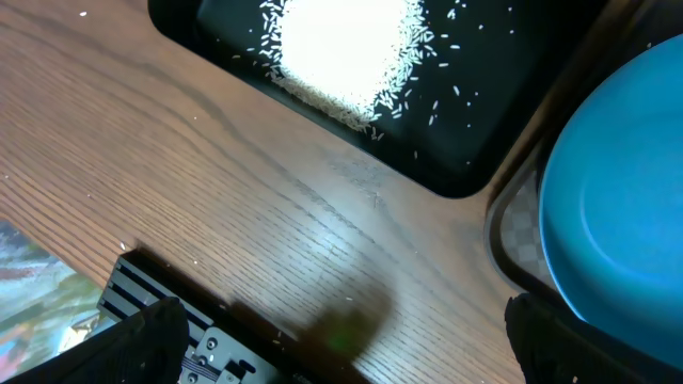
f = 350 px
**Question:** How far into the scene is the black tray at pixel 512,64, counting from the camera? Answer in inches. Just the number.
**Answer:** 9.4

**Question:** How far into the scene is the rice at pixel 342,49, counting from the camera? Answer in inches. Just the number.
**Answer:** 10.2

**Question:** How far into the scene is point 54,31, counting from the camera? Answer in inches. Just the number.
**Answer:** 12.2

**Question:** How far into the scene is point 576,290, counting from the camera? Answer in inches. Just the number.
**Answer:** 8.9

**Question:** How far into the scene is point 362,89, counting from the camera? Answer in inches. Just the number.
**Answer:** 10.2

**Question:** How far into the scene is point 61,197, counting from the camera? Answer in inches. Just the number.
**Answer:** 13.0

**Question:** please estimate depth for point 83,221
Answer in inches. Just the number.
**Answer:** 13.0

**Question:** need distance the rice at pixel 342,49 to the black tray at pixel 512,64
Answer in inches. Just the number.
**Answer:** 4.8

